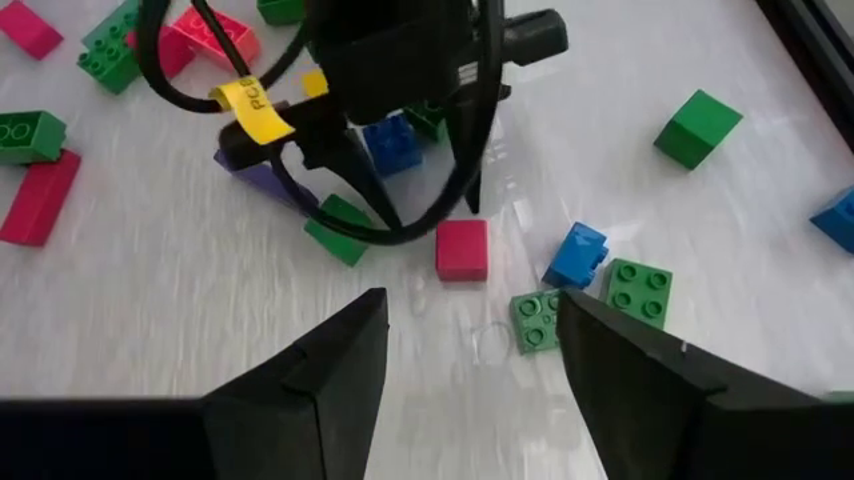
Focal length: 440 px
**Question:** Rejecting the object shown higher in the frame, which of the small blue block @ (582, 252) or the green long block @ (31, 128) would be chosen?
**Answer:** The small blue block.

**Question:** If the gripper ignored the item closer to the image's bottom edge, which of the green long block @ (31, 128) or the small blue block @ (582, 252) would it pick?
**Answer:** The green long block.

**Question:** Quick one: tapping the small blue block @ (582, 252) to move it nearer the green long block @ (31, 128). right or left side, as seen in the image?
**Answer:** Right.

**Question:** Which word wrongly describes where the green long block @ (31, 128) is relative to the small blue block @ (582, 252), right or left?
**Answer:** Right.

